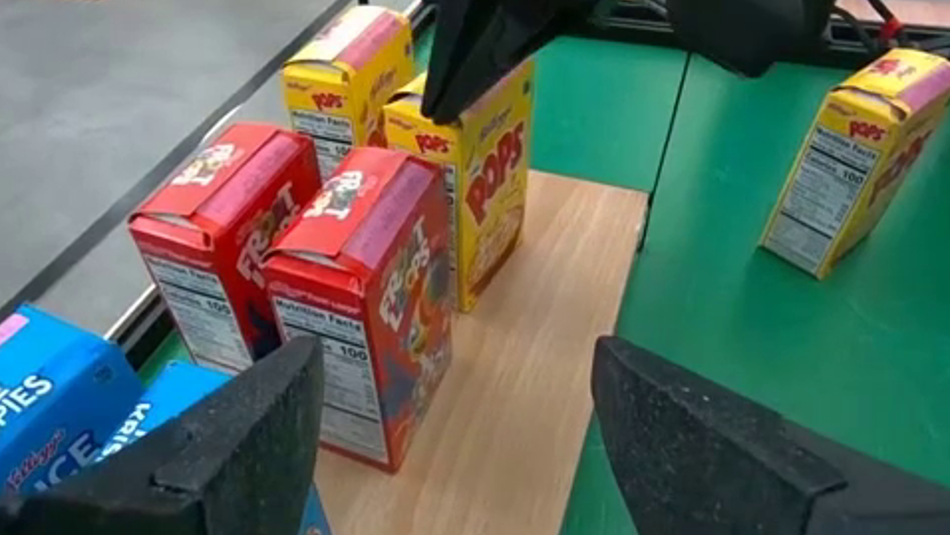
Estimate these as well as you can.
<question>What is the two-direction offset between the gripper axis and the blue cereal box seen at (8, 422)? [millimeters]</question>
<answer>The in-plane displacement from the gripper axis to the blue cereal box seen at (8, 422) amounts to 118 mm to the left and 49 mm down.</answer>
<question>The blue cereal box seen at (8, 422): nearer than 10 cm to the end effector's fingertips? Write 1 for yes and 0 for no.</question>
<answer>0</answer>
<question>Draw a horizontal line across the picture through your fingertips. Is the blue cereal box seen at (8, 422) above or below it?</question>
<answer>In the picture, the blue cereal box seen at (8, 422) is below the fingertips.</answer>
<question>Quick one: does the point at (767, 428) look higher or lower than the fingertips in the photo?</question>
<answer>The point at (767, 428) is lower in the photo.</answer>
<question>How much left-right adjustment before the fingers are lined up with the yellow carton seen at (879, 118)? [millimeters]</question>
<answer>In the left-right direction, the yellow carton seen at (879, 118) is displaced from the claw by 241 mm to the right.</answer>
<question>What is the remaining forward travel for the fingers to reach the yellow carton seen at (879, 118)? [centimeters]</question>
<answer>The approach depth from the fingertips to the yellow carton seen at (879, 118) is about 24.4 cm.</answer>
